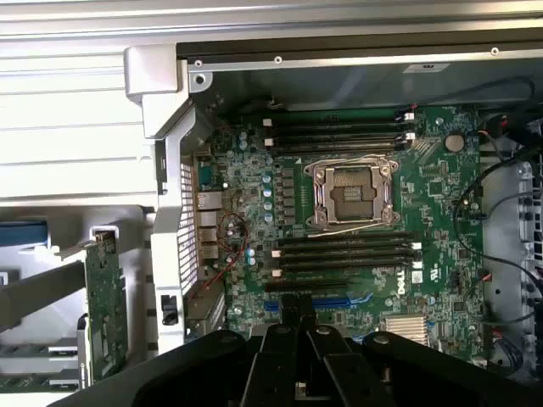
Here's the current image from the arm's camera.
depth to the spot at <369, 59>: 20.6 centimeters
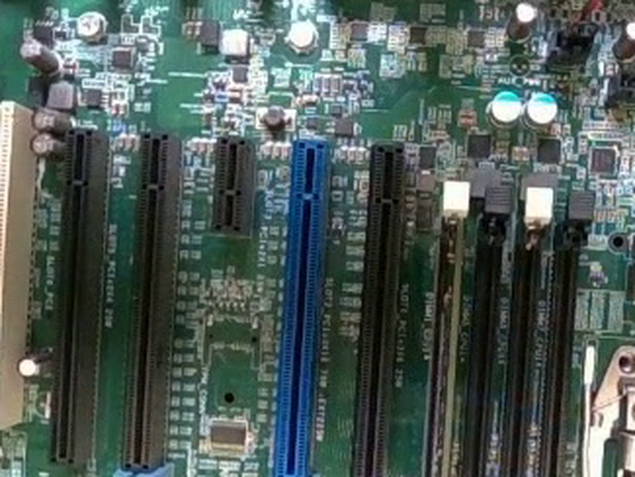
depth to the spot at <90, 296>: 21.2 centimeters
